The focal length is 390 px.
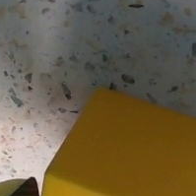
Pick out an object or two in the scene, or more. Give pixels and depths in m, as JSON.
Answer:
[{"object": "yellow lego", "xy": [149, 170], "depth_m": 0.079}]

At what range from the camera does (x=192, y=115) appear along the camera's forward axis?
96 mm

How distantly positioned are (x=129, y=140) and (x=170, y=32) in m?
0.026

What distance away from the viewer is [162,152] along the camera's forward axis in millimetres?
84

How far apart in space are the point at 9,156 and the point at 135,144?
5.4 centimetres

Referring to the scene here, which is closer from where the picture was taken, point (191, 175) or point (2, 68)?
point (191, 175)

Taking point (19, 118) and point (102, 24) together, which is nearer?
point (102, 24)

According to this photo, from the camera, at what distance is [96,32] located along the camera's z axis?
0.092 m

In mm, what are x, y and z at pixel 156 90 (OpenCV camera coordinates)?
(14, -2, 95)

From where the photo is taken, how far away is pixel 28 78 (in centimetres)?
10.6

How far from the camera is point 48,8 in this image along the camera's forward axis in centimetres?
9.3

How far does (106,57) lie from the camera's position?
3.73 inches

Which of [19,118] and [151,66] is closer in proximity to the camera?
[151,66]

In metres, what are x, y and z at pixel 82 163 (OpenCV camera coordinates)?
(-0.003, 0.012, 0.078)

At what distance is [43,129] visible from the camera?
11.5 cm

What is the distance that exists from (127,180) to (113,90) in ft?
0.096

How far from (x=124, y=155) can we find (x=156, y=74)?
0.074ft

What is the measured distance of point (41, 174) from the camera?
0.126m
